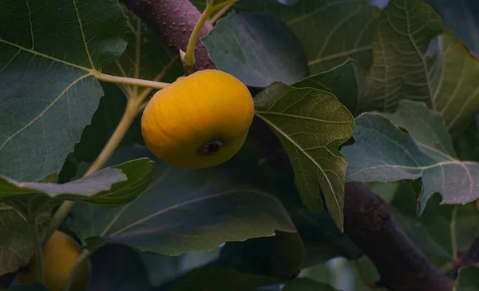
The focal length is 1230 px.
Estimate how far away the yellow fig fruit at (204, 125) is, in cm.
54.5
